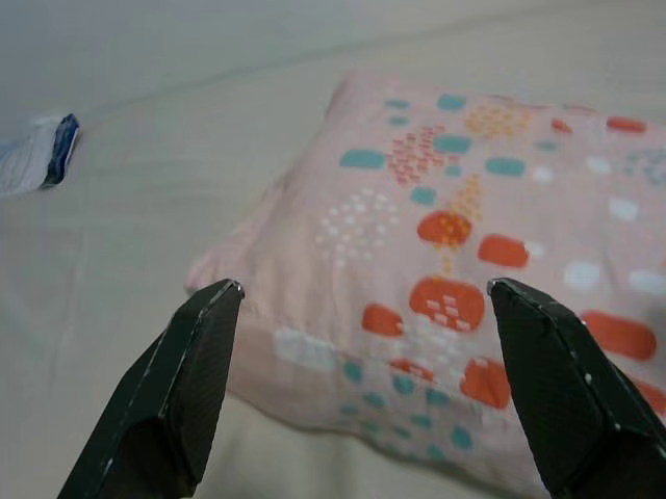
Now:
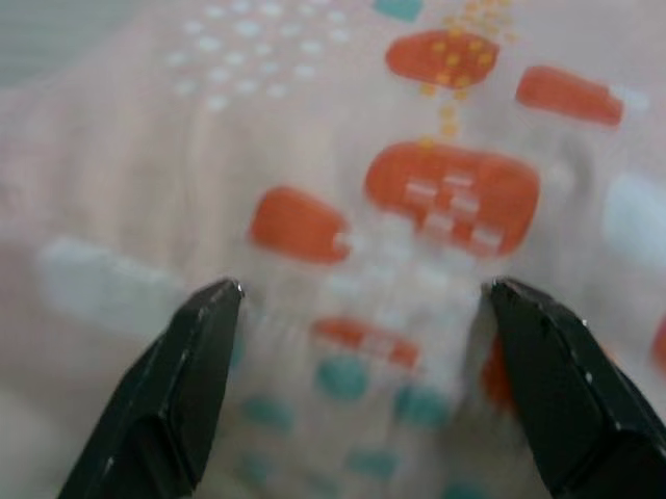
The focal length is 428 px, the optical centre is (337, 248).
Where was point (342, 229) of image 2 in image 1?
[399, 321]
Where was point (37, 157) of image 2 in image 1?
[264, 290]
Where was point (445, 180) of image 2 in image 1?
[444, 298]
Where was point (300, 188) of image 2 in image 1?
[381, 303]
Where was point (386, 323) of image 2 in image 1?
[420, 362]
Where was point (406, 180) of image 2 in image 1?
[426, 298]
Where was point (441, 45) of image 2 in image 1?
[444, 221]
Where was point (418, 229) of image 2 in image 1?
[432, 321]
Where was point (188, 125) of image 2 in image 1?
[329, 273]
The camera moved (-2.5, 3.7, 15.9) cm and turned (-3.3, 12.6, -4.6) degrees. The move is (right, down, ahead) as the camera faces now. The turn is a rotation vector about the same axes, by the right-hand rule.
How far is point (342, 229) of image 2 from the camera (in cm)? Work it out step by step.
In image 1: (399, 321)
Lens distortion: small
With the camera's turn undone = (399, 321) rotated by (3.3, -12.6, 4.6) degrees = (299, 296)
Shift in y = 296 - 229 = 67 px
Pixels from centre = 296 - 248 = 48 px
Depth = (focal length * move down - pixels from centre * move ahead) / shift = (428 * 3.7 - 48 * 15.9) / 67 = (1583.6 - 763.2) / 67 = 820.4 / 67 = 12.2 cm
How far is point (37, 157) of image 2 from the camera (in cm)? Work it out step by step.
In image 1: (264, 290)
Lens distortion: small
With the camera's turn undone = (264, 290) rotated by (3.3, -12.6, 4.6) degrees = (160, 257)
Shift in x = 160 - 37 = 123 px
Pixels from centre = 160 - 337 = -177 px
Depth = (focal length * move right - pixels from centre * move ahead) / shift = (428 * (-2.5) - (-177) * 15.9) / 123 = (-1070 - (-2814.3)) / 123 = 1744.3 / 123 = 14.2 cm
